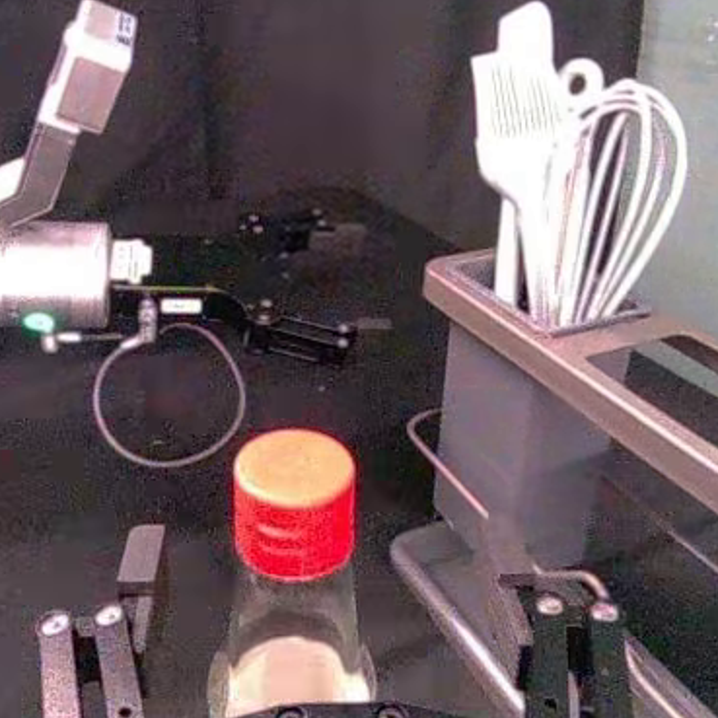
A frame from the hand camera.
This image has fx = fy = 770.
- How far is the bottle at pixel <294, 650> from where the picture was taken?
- 18.1cm
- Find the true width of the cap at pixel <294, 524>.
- 2.8cm
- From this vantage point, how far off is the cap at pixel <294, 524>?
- 17.0cm
